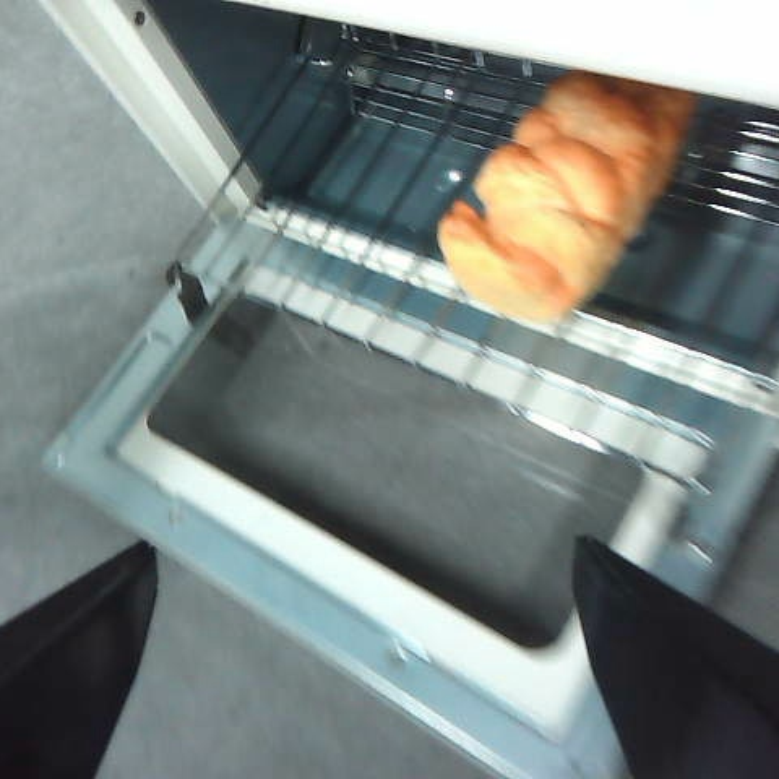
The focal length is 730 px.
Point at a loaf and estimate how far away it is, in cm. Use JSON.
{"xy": [570, 187], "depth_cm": 24.5}
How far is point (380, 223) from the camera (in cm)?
38.2
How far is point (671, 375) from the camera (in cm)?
29.3
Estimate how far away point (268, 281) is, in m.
0.383
